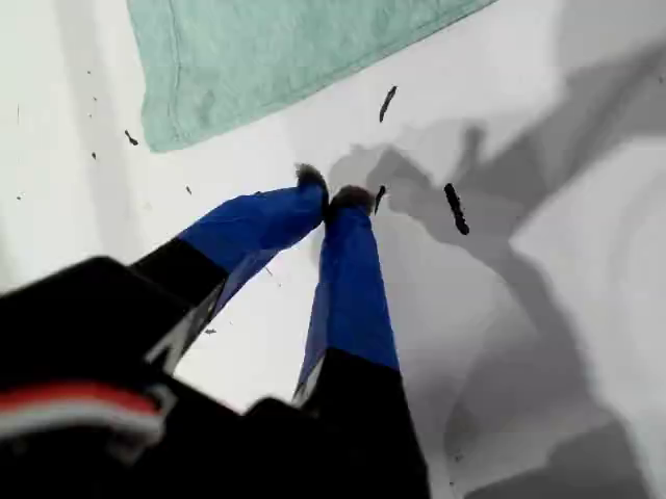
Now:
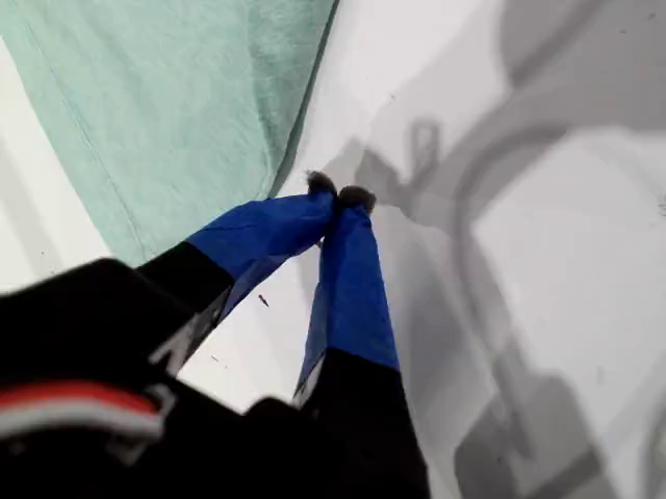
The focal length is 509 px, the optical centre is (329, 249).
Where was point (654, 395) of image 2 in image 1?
out of view
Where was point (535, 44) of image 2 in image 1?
out of view
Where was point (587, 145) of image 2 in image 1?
out of view
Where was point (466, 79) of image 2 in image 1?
out of view
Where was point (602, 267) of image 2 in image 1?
out of view
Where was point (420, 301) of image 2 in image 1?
[549, 340]
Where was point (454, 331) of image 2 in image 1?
[575, 385]
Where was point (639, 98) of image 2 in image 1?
out of view
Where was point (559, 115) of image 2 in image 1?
out of view
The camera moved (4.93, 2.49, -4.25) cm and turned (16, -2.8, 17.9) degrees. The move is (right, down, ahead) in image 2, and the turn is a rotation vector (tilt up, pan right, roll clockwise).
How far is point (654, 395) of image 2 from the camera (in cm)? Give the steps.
Match in image 1: out of view, so can't triangulate
Estimated depth: about 14.1 cm
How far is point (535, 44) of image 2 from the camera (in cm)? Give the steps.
Match in image 1: out of view, so can't triangulate
Estimated depth: about 13.1 cm
